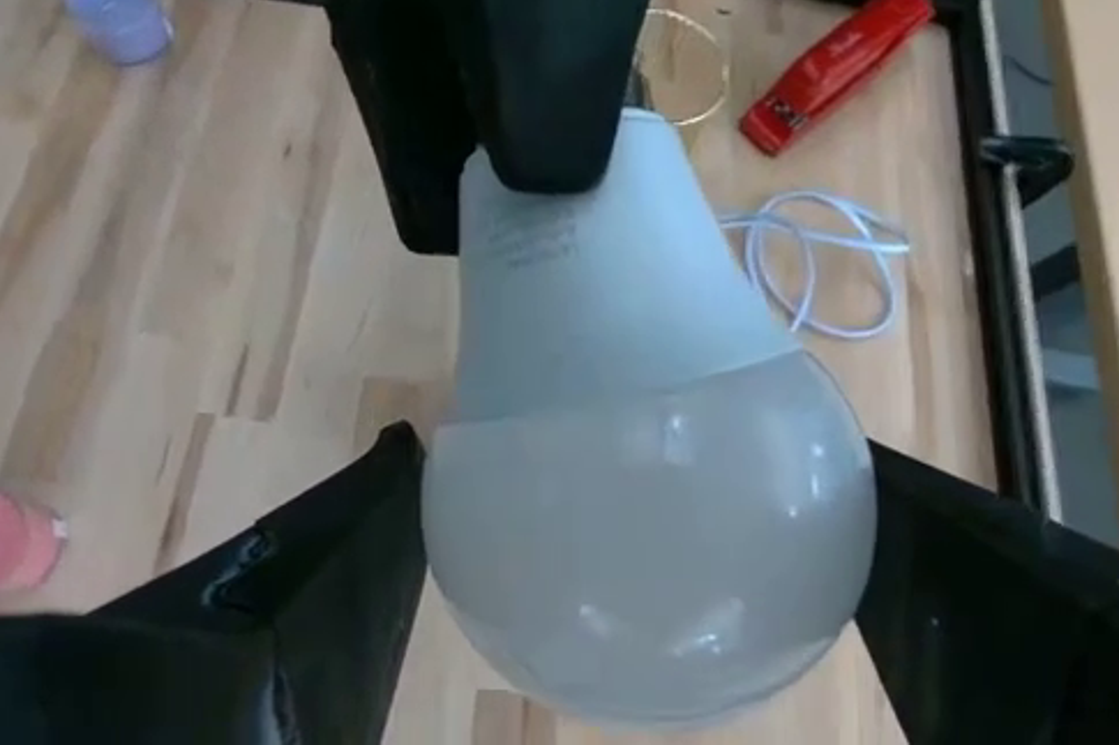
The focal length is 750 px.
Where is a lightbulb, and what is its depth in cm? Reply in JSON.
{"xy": [649, 515], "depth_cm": 8.3}
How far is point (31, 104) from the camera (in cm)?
46.1
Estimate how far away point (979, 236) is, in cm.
53.8
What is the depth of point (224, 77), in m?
0.489
